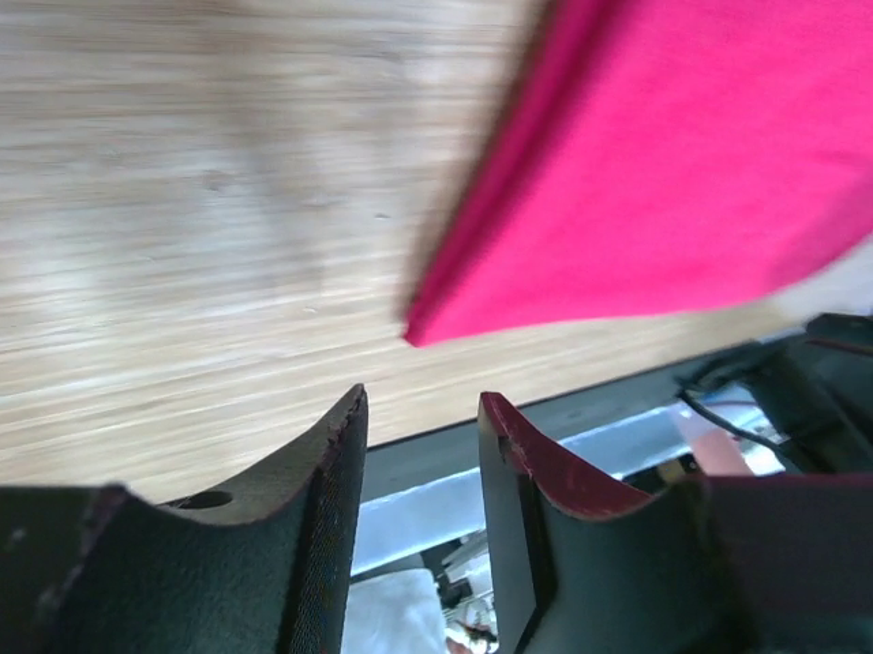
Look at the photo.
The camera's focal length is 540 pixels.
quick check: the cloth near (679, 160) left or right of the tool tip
My answer: right.
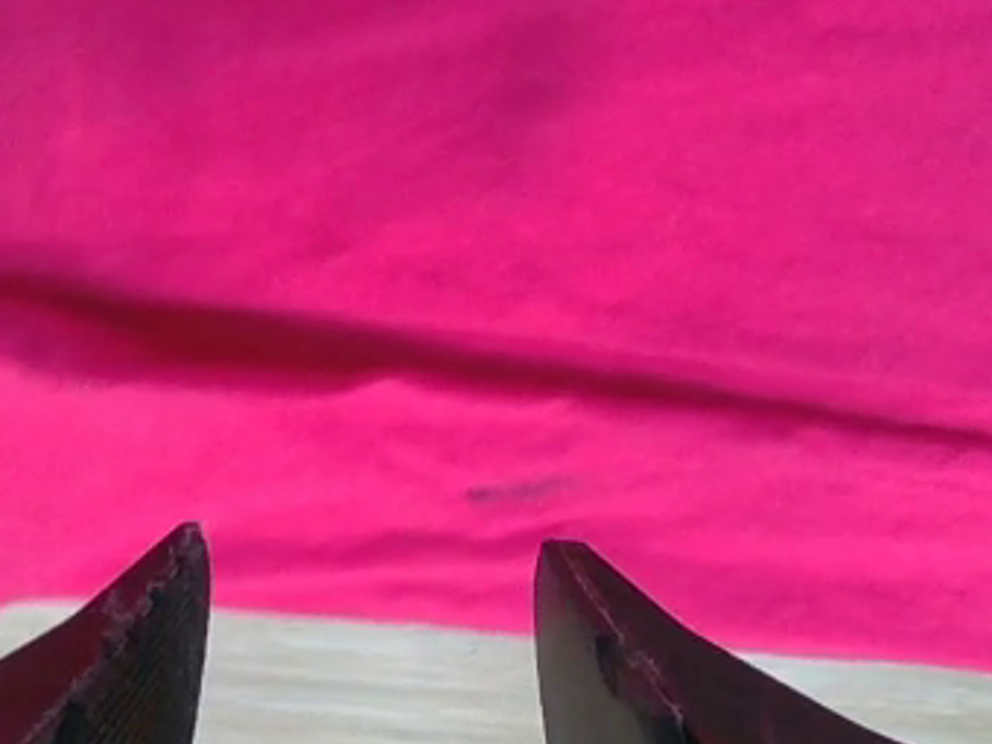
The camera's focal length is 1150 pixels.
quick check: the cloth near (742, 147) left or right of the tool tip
My answer: right.
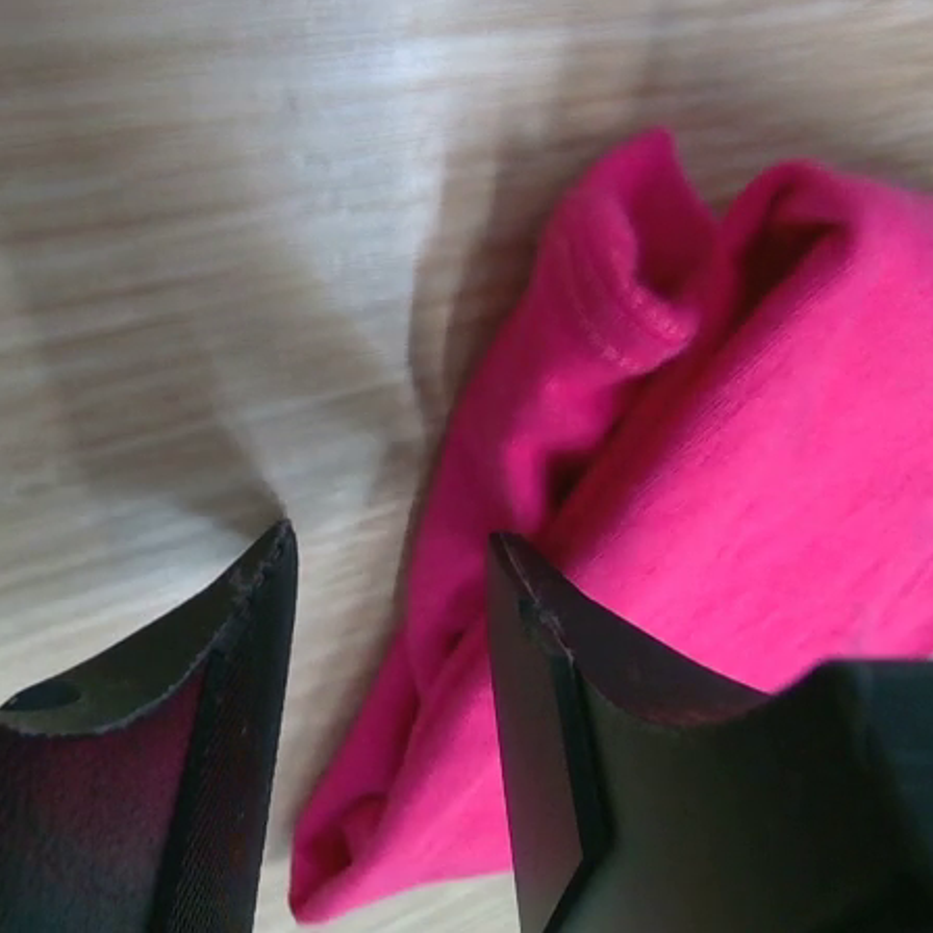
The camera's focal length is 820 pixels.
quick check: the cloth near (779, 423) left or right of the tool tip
My answer: right.
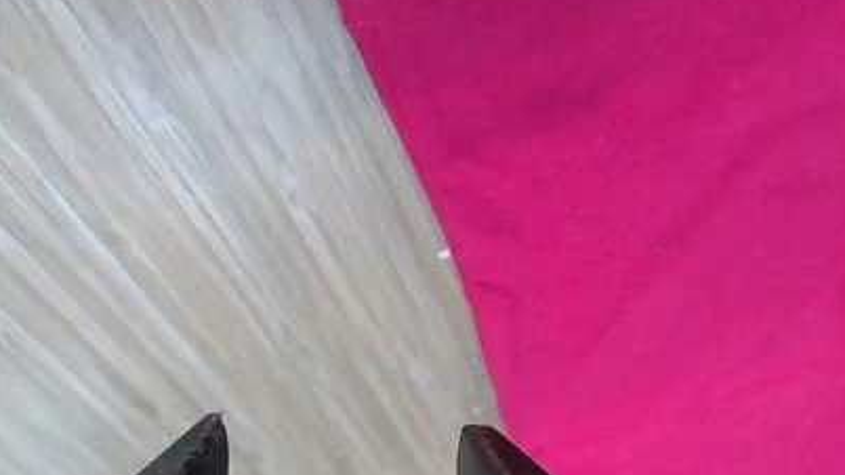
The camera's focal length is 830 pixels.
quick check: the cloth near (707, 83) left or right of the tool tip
My answer: right.
